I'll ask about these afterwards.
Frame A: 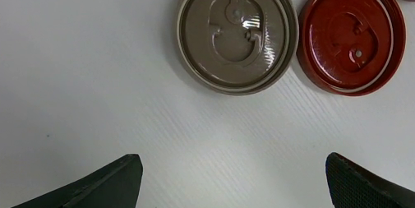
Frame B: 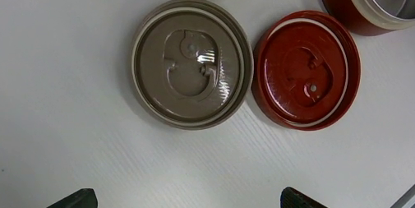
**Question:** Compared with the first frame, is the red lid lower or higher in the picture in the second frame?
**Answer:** lower

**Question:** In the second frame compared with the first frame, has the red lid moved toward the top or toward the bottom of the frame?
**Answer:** toward the bottom

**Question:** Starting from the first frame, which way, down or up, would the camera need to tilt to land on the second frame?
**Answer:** up

